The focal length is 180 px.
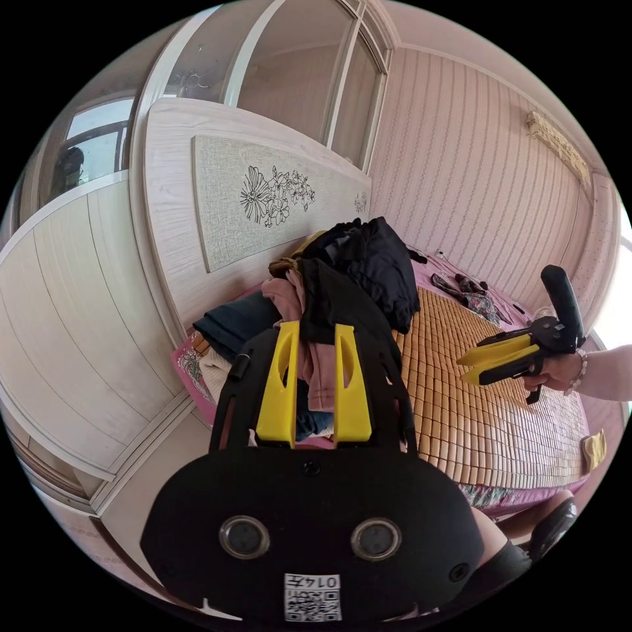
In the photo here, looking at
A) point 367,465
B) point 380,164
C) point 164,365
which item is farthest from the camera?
point 380,164

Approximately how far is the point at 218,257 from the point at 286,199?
0.358 metres

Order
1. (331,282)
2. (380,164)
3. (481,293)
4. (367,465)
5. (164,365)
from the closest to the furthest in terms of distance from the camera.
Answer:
(367,465)
(331,282)
(164,365)
(481,293)
(380,164)

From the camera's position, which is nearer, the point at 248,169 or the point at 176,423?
the point at 248,169

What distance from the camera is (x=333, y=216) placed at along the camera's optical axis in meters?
1.029

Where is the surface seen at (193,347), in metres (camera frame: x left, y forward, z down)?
(0.312, 0.400, 0.063)

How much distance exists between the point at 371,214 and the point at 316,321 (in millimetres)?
2157

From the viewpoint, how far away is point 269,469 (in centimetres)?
4.5

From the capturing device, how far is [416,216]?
1677 mm

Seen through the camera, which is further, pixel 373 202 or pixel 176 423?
pixel 373 202

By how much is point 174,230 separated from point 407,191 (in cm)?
216.1

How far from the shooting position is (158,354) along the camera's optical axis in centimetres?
53.1

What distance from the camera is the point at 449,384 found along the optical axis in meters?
0.437

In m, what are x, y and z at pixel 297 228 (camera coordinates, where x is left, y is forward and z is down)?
(0.093, 0.750, -0.415)

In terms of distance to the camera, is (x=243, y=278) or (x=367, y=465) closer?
(x=367, y=465)

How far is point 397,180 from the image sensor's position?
1547mm

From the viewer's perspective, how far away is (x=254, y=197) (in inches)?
19.11

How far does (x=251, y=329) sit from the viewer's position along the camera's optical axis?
1.016 ft

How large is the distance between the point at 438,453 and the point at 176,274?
754 millimetres

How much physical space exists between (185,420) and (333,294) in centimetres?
100.9

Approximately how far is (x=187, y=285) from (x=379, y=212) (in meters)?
2.125

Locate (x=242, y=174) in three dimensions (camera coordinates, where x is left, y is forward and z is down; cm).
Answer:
(22.0, 40.6, -42.9)

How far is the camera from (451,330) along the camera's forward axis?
25.65 inches
